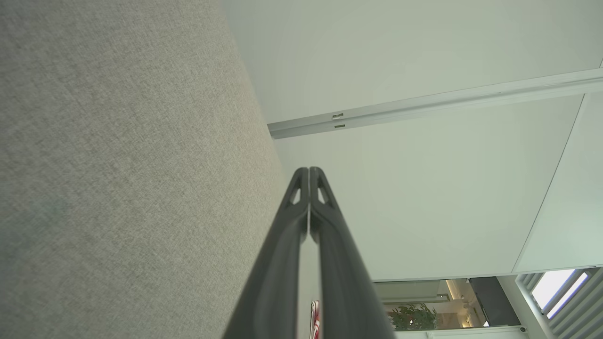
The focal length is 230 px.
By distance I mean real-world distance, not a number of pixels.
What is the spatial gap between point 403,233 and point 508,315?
296.5 cm

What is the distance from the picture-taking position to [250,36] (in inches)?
24.94

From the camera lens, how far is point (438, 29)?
583mm

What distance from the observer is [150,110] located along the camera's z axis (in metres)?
0.175

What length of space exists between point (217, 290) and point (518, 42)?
0.867 m

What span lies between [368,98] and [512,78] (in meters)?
0.406

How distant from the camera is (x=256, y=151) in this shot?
1.153 feet

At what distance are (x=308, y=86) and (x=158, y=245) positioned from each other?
620mm

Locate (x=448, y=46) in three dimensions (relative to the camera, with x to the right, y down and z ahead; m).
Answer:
(0.393, -0.309, 0.603)

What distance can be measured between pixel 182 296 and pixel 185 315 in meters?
0.017

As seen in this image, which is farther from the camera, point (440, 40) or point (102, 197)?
point (440, 40)

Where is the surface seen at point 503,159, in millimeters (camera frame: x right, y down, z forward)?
(717, -7, 795)

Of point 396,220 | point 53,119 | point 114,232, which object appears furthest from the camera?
point 396,220

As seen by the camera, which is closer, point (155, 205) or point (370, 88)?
point (155, 205)

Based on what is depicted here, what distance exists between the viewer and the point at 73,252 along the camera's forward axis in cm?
11.9

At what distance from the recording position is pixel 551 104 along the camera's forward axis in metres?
0.676

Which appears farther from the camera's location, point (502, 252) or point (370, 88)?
point (502, 252)

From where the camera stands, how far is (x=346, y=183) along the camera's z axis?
910 millimetres

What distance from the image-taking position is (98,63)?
140mm

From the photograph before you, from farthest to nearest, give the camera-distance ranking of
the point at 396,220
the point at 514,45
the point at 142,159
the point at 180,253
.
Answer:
the point at 396,220 → the point at 514,45 → the point at 180,253 → the point at 142,159

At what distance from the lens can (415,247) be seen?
1088mm

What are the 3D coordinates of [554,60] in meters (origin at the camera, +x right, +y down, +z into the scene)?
(0.696, -0.278, 0.591)

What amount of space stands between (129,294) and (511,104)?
3.194ft
